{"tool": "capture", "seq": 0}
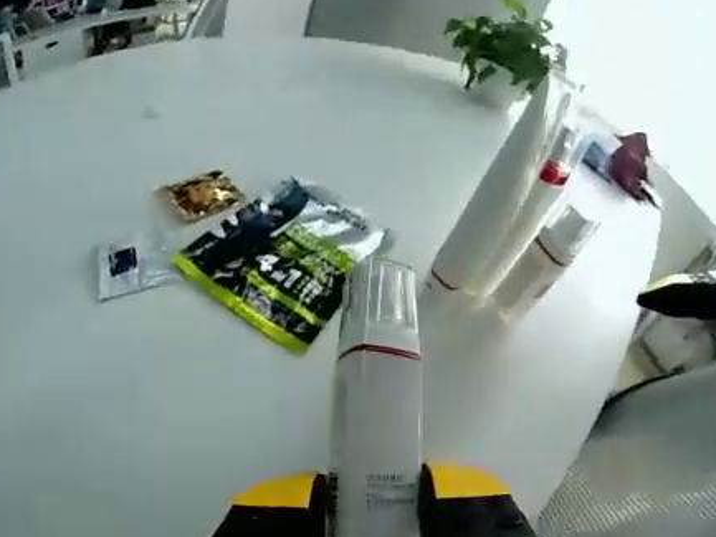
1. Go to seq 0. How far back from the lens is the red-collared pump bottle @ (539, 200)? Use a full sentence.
Relative to the camera, the red-collared pump bottle @ (539, 200) sits at a depth of 21.1 cm.
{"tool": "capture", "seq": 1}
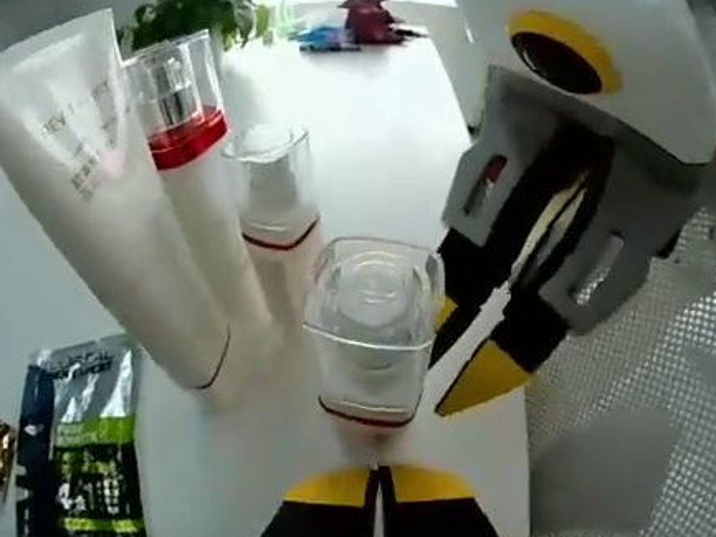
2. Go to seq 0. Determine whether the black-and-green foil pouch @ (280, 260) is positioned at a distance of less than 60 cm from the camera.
Yep
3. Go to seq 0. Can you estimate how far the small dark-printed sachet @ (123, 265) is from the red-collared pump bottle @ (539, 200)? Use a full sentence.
The direct distance between the red-collared pump bottle @ (539, 200) and the small dark-printed sachet @ (123, 265) works out to 29.6 cm.
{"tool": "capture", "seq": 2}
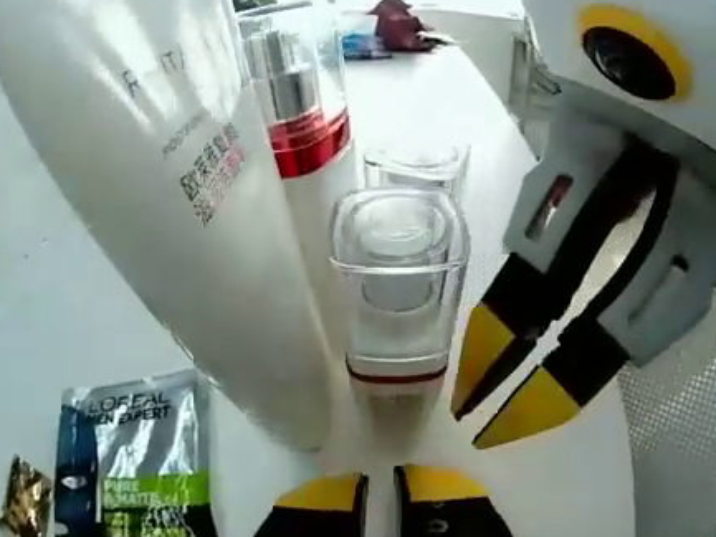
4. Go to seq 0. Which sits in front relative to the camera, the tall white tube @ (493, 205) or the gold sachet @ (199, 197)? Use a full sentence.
For the tall white tube @ (493, 205) versus the gold sachet @ (199, 197), closer to the camera is the tall white tube.
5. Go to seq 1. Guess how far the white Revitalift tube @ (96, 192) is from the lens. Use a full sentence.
The distance from the camera to the white Revitalift tube @ (96, 192) comes out to 7.7 cm.
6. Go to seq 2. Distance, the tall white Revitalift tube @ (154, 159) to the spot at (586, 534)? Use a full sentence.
Going straight from the tall white Revitalift tube @ (154, 159) to the spot at (586, 534) covers 20.4 cm.
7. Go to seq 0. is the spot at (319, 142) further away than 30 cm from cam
Yep
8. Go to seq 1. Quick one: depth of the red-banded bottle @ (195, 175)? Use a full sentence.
Relative to the camera, the red-banded bottle @ (195, 175) sits at a depth of 12.3 cm.
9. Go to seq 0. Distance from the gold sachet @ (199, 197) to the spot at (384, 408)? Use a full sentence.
From the spot at (384, 408) to the gold sachet @ (199, 197) it is 25.8 cm.
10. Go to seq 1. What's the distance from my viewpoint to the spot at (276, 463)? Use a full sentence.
The camera is separated from the spot at (276, 463) by 15.2 cm.
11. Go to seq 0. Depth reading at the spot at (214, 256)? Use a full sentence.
The distance between the lens and the spot at (214, 256) is 24.1 cm.
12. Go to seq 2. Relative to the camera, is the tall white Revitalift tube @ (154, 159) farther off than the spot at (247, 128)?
Nope
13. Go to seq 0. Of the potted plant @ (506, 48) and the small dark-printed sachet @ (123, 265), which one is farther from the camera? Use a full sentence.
Given the small dark-printed sachet @ (123, 265) and the potted plant @ (506, 48), the farther one from the lens is the potted plant.
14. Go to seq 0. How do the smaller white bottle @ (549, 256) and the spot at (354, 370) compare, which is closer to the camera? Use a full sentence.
Comparing the smaller white bottle @ (549, 256) with the spot at (354, 370), the nearer to the camera is the spot at (354, 370).
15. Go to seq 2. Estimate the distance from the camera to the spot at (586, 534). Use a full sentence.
The distance from the camera to the spot at (586, 534) comes out to 10.3 cm.
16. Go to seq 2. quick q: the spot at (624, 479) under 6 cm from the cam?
Nope
